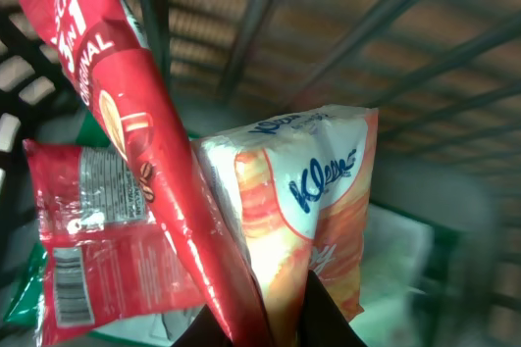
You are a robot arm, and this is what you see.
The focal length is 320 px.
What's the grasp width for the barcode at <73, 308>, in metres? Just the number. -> 0.017
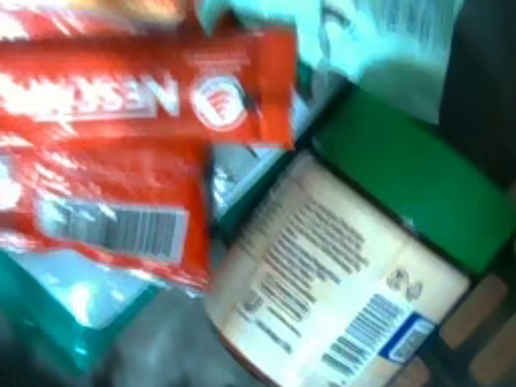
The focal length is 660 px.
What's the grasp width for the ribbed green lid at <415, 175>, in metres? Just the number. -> 0.025
